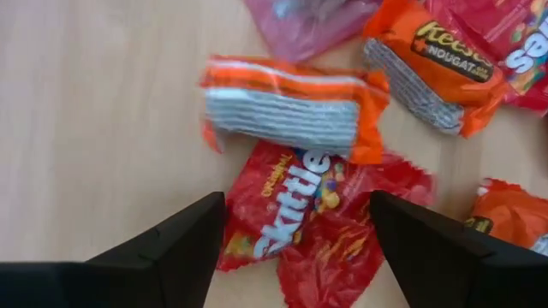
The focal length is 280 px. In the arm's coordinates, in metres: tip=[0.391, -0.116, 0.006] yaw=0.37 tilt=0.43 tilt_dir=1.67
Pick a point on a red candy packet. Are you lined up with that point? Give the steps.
Red candy packet: at (501, 25)
Going straight down, the gripper lands at: (302, 205)
Error right in the picture ≈ 0.085 m
Error up in the picture ≈ 0.076 m
Picture right, in the arm's axes = (cos(yaw), sin(yaw)) = (cos(0.37), sin(0.37)) = (0.932, 0.362)
Picture up, in the arm's axes = (-sin(yaw), cos(yaw)) = (-0.362, 0.932)
Move = error right × picture right + error up × picture up = 0.085 × (0.932, 0.362) + 0.076 × (-0.362, 0.932) = (0.052, 0.102) m
Target = tip + move = (0.391, -0.116) + (0.052, 0.102) = (0.443, -0.014) m
Length of the move = √(0.052² + 0.102²) = 0.114 m
Lined up (within 0.02 m)? 0.114 ≥ 0.02, so no
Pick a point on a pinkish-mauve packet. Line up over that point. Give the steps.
Pinkish-mauve packet: at (303, 26)
Going straight down, the gripper lands at: (302, 205)
Error right in the picture ≈ 0.001 m
Error up in the picture ≈ 0.076 m
Picture right, in the arm's axes = (cos(yaw), sin(yaw)) = (cos(0.37), sin(0.37)) = (0.932, 0.362)
Picture up, in the arm's axes = (-sin(yaw), cos(yaw)) = (-0.362, 0.932)
Move = error right × picture right + error up × picture up = 0.001 × (0.932, 0.362) + 0.076 × (-0.362, 0.932) = (-0.027, 0.071) m
Target = tip + move = (0.391, -0.116) + (-0.027, 0.071) = (0.364, -0.045) m
Length of the move = √((-0.027)² + 0.071²) = 0.076 m
Lined up to begin with (within 0.02 m)? 0.076 ≥ 0.02, so no
